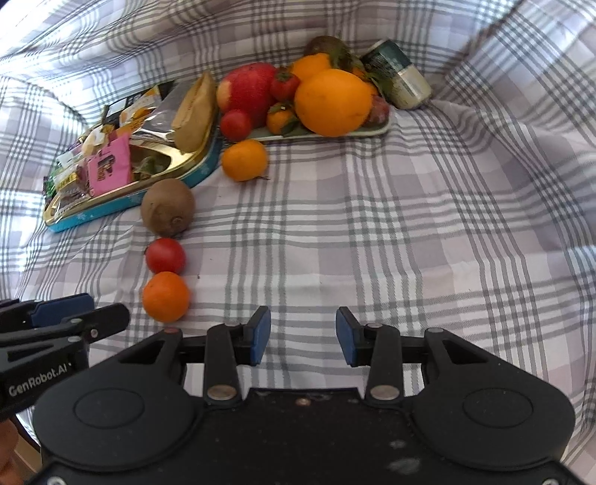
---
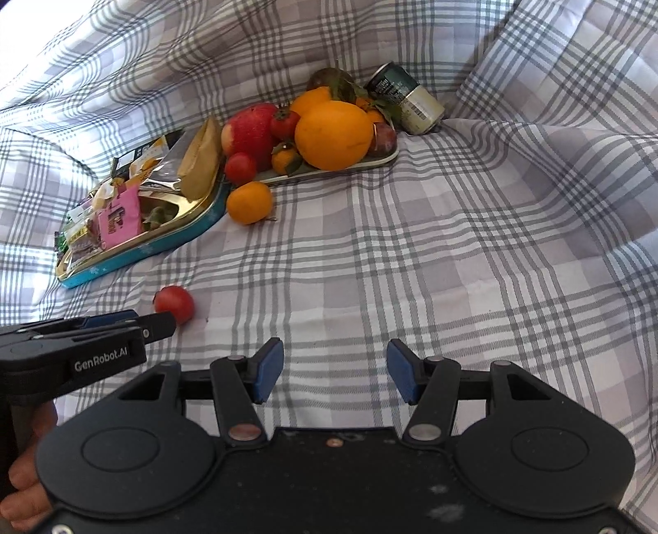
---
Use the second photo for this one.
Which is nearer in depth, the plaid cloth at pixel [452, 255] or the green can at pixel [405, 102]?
Of the green can at pixel [405, 102] and the plaid cloth at pixel [452, 255], the one nearer the lens is the plaid cloth.

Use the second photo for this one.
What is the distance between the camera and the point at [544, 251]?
The distance from the camera to the point at [544, 251] comes out to 197 millimeters.

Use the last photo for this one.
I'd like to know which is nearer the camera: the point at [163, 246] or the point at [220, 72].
For the point at [163, 246] versus the point at [220, 72], closer to the camera is the point at [163, 246].

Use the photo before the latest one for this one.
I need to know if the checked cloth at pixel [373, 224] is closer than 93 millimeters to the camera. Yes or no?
no

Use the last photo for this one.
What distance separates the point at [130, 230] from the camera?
The point at [130, 230] sits 294 millimeters from the camera.

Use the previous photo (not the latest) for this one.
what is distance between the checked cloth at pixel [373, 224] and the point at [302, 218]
From the checked cloth at pixel [373, 224] to the point at [302, 218] it is 59 millimeters.

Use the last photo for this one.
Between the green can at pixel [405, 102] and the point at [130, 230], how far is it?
The point at [130, 230] and the green can at pixel [405, 102] are 354 millimeters apart.

